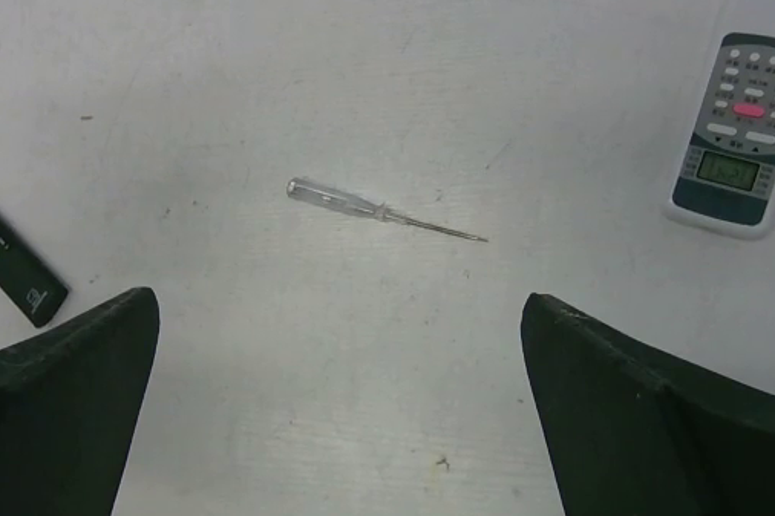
Depth-wise, along the approach, the thin pale translucent screwdriver lies in front of the fingers by two hundred three millimetres.
In this image, the thin pale translucent screwdriver sits on the gripper's left.
The TCP must translate sideways to align with the black remote control, by two hundred sixty-four millimetres to the left.
The distance between the camera and the black remote control comes out to four hundred seventy-six millimetres.
